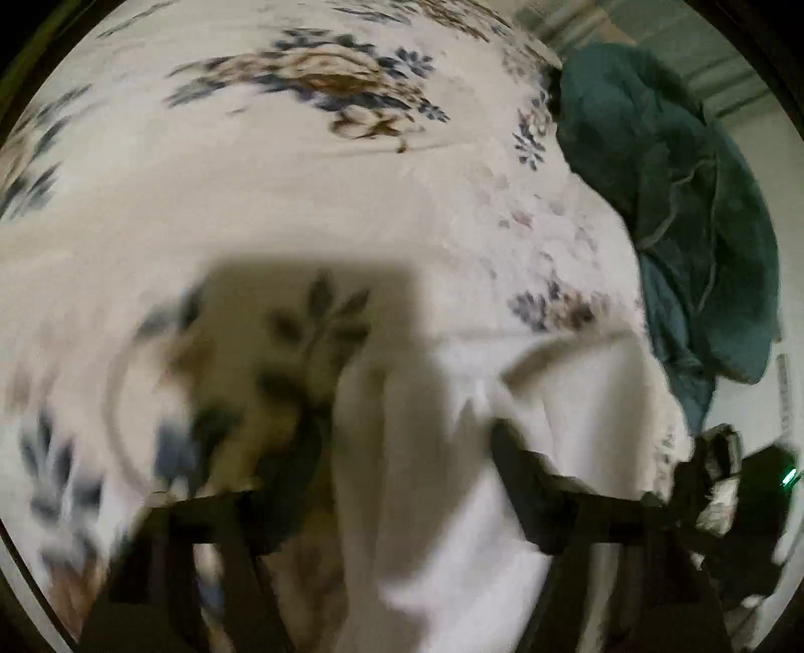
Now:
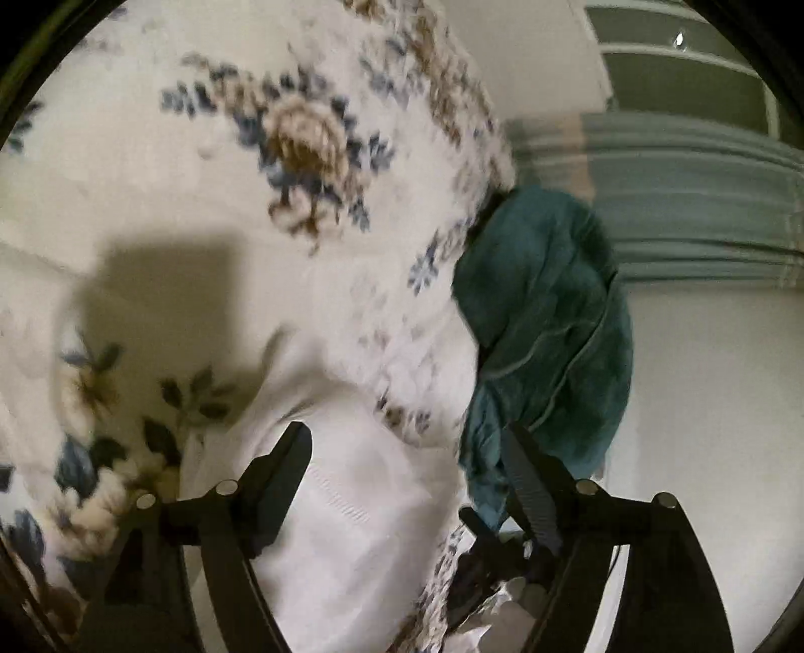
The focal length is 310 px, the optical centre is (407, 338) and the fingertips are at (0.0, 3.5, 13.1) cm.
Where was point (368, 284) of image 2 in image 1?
[478, 167]
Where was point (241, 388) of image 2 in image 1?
[375, 296]
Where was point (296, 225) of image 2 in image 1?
[370, 132]
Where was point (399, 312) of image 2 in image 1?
[527, 190]
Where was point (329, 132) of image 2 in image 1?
[352, 59]
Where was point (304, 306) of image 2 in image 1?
[418, 197]
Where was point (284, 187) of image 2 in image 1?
[337, 108]
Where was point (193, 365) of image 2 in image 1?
[302, 287]
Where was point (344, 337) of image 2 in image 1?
[481, 221]
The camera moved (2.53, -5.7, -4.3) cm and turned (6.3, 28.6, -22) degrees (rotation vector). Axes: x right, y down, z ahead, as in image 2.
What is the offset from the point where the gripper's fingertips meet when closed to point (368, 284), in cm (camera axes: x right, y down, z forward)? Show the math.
In image 1: (478, 167)
Lens distortion: too large to triangulate
Depth by eye ≈ 30.2 cm
Right of the camera ≈ -3.9 cm
Down from the camera ≈ -5.4 cm
Offset = (right, down, depth) − fingertips = (-3.9, -5.4, 30.2) − (0.0, 3.5, 13.1) = (-3.9, -8.9, 17.1) cm
Between the fingers? no
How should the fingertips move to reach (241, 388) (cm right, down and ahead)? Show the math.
In image 1: (375, 296)
Lens distortion: large, but it mostly cancels out here
Without the rotation = (375, 296) rotated by (-6.3, -28.6, 22) degrees = (217, 282)
Parallax in y = 282 − 388 = -106 px
Pixels from centre = 282 − 338 = -56 px
Depth = (focal length × move down − pixels from centre × move ahead) ÷ parallax = (310 × (-5.7) − (-56) × (-4.3)) ÷ (-106) = (-1767 − 240.8) ÷ (-106) = -2007.8 ÷ (-106) = 18.9 cm
Right of the camera ≈ -11.3 cm
Down from the camera ≈ 3.4 cm
Offset = (right, down, depth) − fingertips = (-11.3, 3.4, 18.9) − (0.0, 3.5, 13.1) = (-11.3, -0.1, 5.8) cm
Between the fingers? no
